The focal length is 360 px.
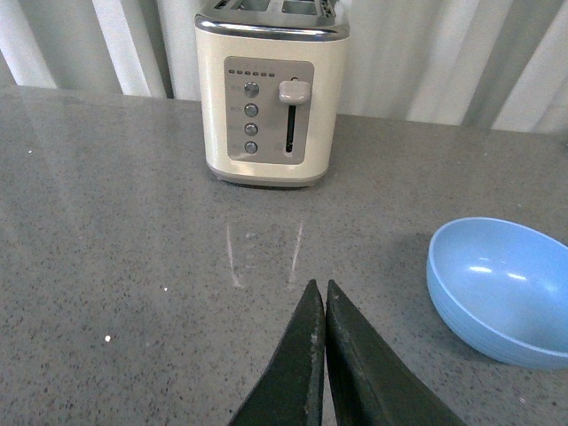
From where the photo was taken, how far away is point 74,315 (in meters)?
0.287

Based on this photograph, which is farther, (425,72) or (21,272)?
(425,72)

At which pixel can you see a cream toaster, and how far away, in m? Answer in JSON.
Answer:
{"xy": [271, 89], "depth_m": 0.353}

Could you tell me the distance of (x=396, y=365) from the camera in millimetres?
67

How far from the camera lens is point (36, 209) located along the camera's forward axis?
40.8 cm

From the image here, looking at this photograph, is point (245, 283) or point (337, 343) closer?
point (337, 343)

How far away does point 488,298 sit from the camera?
31.3 centimetres

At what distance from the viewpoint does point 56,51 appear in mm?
614

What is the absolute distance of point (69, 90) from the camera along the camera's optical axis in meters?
0.663

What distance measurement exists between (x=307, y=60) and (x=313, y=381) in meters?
0.327

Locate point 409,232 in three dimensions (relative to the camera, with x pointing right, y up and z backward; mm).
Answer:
(144, -16, -404)

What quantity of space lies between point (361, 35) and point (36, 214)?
1.670 feet

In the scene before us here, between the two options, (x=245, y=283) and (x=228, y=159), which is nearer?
(x=245, y=283)

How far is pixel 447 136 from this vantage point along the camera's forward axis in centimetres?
62.9

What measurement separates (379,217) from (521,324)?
0.181 m

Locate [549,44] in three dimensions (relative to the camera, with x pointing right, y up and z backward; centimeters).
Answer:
(40.2, 26.2, -53.1)

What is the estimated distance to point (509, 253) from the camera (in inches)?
12.82

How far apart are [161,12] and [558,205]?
0.646 metres
